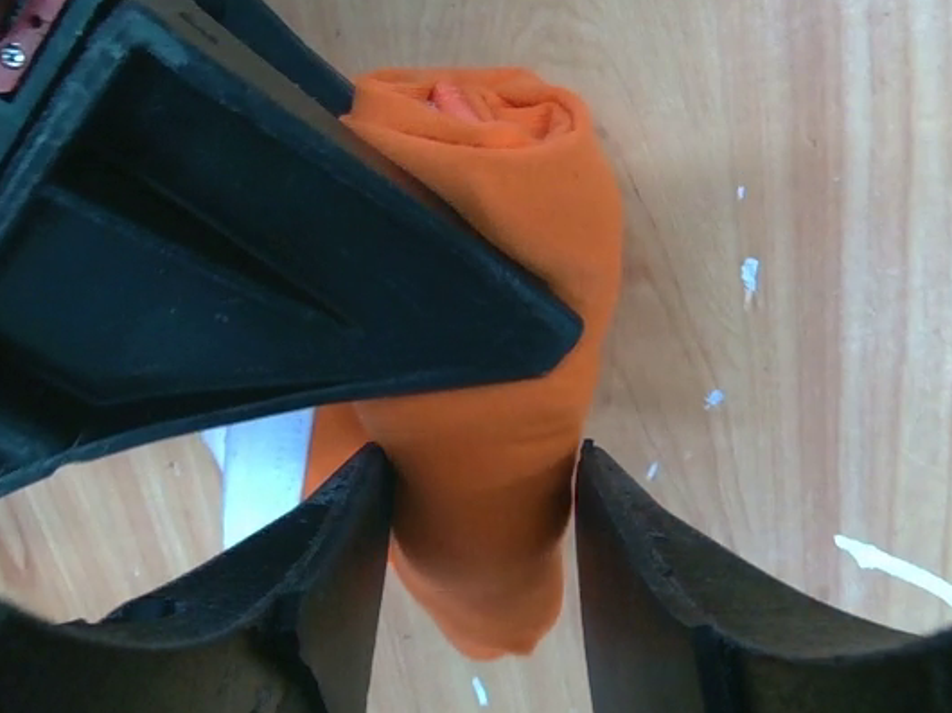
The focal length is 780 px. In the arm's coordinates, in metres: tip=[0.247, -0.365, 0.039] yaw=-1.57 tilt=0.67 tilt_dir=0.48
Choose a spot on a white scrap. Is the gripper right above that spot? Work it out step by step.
White scrap: pixel (872, 557)
Going straight down, the gripper lands at: (484, 459)
Offset right in the picture ≈ 0.075 m
Offset up in the picture ≈ -0.022 m
Picture right, in the arm's axes = (cos(yaw), sin(yaw)) = (cos(-1.57), sin(-1.57)) = (0.001, -1.000)
Picture up, in the arm's axes = (-sin(yaw), cos(yaw)) = (1.000, 0.001)
Move = offset right × picture right + offset up × picture up = 0.075 × (0.001, -1.000) + (-0.022) × (1.000, 0.001) = (-0.022, -0.075) m
Target = tip + move = (0.247, -0.365) + (-0.022, -0.075) = (0.225, -0.440) m
Distance to move = √((-0.022)² + (-0.075)²) = 0.078 m
Lined up (within 0.02 m)? 0.078 ≥ 0.02, so no
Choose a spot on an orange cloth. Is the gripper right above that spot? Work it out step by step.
Orange cloth: pixel (485, 132)
Going straight down, the gripper lands at: (484, 459)
Offset right in the picture ≈ 0.004 m
Offset up in the picture ≈ 0.060 m
Picture right, in the arm's axes = (cos(yaw), sin(yaw)) = (cos(-1.57), sin(-1.57)) = (0.001, -1.000)
Picture up, in the arm's axes = (-sin(yaw), cos(yaw)) = (1.000, 0.001)
Move = offset right × picture right + offset up × picture up = 0.004 × (0.001, -1.000) + 0.060 × (1.000, 0.001) = (0.060, -0.004) m
Target = tip + move = (0.247, -0.365) + (0.060, -0.004) = (0.307, -0.369) m
Distance to move = √(0.060² + (-0.004)²) = 0.060 m
Lined up (within 0.02 m)? 0.060 ≥ 0.02, so no
